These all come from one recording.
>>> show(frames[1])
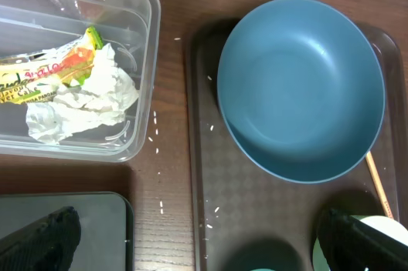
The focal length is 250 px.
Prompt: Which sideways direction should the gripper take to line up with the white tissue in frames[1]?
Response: left

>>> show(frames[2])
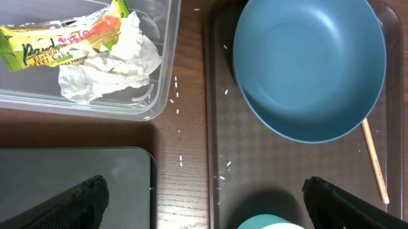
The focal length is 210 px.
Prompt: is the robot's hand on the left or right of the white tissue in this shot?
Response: right

